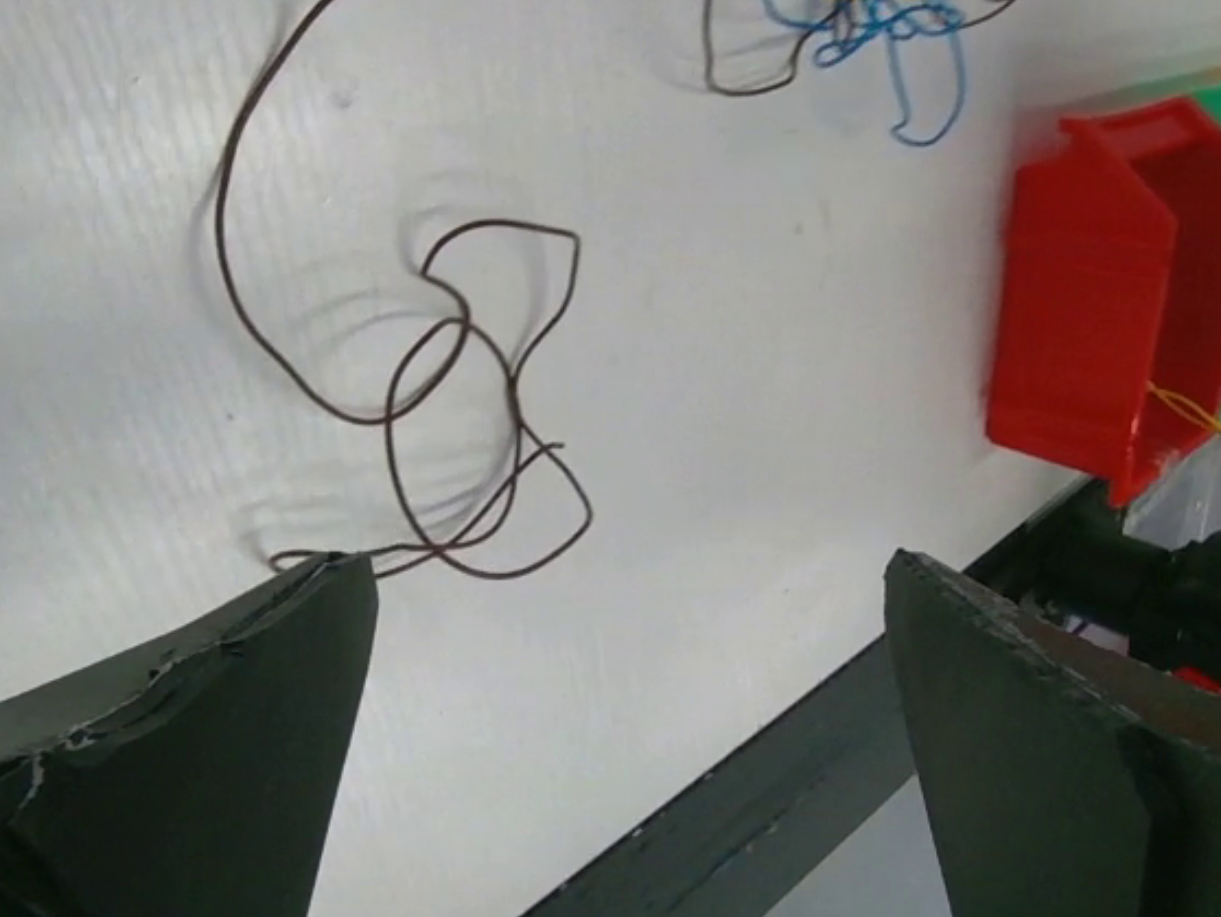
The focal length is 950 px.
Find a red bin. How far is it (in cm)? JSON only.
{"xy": [1143, 202], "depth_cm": 40.7}
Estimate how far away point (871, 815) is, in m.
0.571
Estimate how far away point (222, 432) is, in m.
0.238
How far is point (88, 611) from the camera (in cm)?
23.0
